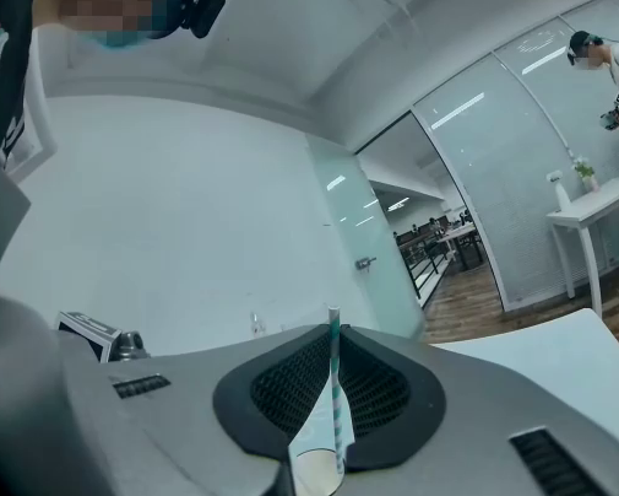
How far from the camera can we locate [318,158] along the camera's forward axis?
160.6 centimetres

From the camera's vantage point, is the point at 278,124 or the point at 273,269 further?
the point at 278,124

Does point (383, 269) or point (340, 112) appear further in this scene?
point (340, 112)

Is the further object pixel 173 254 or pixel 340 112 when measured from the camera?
pixel 340 112

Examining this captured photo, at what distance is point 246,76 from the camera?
5.469ft

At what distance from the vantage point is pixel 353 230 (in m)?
1.562

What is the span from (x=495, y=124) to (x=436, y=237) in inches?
108.16

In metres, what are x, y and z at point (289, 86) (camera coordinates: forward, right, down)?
(1.974, -0.334, -2.119)

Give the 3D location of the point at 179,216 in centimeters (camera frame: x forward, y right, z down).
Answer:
(88.5, -68.2, -14.9)

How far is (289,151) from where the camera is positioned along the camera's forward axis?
1522 millimetres

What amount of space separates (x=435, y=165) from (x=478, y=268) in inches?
82.77

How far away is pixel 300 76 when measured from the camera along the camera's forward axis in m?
1.849

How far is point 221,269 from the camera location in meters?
0.942

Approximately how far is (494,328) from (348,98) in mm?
3121

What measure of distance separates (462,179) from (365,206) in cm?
99.9

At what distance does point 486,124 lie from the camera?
3.286ft

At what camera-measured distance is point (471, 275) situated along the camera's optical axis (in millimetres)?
2455

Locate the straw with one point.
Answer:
[335,383]
